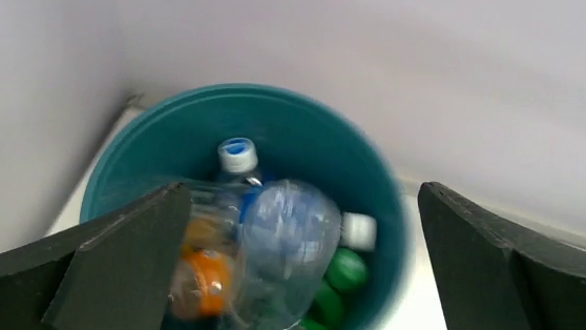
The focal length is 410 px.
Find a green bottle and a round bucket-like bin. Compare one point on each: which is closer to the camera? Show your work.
Green bottle: at (336, 281), depth ≈ 36.1 cm
Round bucket-like bin: at (294, 123), depth ≈ 39.8 cm
Comparison: 36.1 < 39.8
Answer: green bottle
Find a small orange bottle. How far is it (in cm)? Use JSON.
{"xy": [200, 281], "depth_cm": 35.3}
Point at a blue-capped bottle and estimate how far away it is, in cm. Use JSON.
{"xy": [236, 158], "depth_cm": 41.3}
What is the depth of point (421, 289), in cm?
63.2
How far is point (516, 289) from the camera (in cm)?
7.6
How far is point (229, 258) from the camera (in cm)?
37.4
